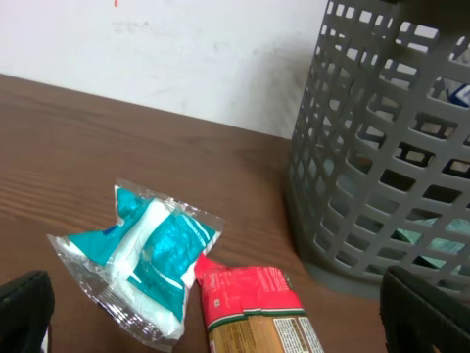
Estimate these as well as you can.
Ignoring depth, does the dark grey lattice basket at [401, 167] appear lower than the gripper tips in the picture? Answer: No.
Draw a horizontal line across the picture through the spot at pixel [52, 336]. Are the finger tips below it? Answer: No.
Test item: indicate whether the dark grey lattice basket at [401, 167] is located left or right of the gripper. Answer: Horizontally, the dark grey lattice basket at [401, 167] is offset from the gripper to the right.
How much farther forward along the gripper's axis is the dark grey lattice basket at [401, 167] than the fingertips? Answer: For the fingertips to be even with the dark grey lattice basket at [401, 167], the arm must advance 5.1 inches.
